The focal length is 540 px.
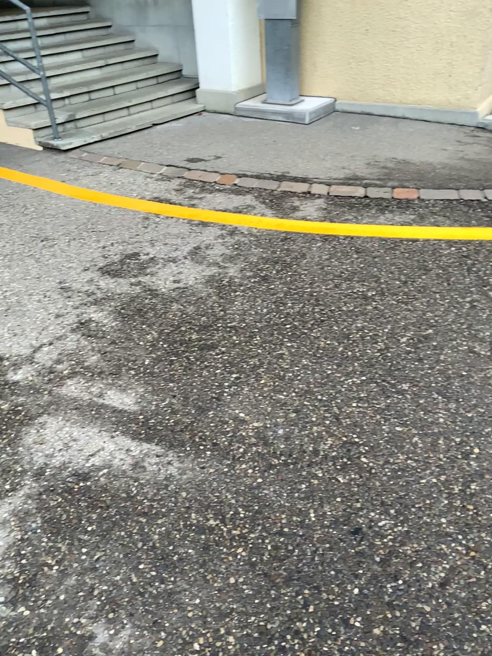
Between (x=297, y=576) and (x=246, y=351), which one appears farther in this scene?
(x=246, y=351)

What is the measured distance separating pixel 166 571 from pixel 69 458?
57cm

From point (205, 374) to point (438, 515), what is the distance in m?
1.02

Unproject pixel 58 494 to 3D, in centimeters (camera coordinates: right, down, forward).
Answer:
(-60, 56, 175)

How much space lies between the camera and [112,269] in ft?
9.75

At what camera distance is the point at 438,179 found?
3938 millimetres

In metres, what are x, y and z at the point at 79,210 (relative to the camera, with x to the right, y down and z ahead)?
(-1.12, -0.75, 3.67)

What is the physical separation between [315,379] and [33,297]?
1507mm

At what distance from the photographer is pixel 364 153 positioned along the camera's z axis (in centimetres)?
445

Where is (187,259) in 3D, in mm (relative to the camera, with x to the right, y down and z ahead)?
(-326, -350, 3061)

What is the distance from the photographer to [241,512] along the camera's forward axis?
1.67 metres

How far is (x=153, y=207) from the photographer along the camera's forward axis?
3.64 m

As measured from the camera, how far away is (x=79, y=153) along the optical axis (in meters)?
4.64

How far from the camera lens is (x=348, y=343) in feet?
7.77

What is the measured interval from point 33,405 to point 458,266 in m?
2.21

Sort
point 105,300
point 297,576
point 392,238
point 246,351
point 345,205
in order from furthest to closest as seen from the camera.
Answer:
point 345,205 → point 392,238 → point 105,300 → point 246,351 → point 297,576

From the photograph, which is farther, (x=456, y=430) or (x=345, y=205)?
(x=345, y=205)

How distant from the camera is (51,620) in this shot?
1422 mm

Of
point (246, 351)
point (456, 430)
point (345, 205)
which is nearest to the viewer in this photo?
point (456, 430)

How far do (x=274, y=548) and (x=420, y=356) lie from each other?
1.09 meters

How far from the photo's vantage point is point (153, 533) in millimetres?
1625

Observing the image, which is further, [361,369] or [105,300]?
[105,300]

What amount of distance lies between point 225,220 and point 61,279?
3.68ft
